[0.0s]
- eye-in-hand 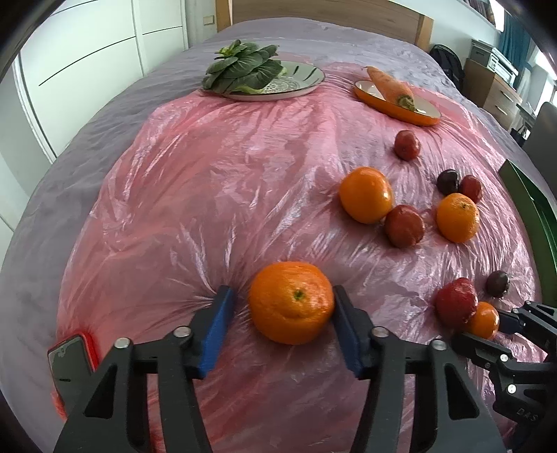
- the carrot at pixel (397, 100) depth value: 24.9 cm.
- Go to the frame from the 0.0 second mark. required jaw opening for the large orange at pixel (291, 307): 4.0 cm.
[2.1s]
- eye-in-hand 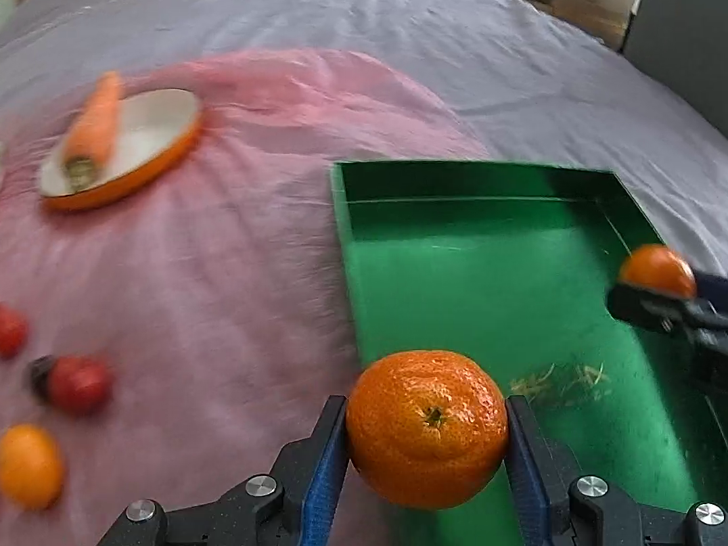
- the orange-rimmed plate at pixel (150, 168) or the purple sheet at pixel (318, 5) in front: The orange-rimmed plate.
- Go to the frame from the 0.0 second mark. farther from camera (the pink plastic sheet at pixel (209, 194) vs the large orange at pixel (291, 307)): The pink plastic sheet.
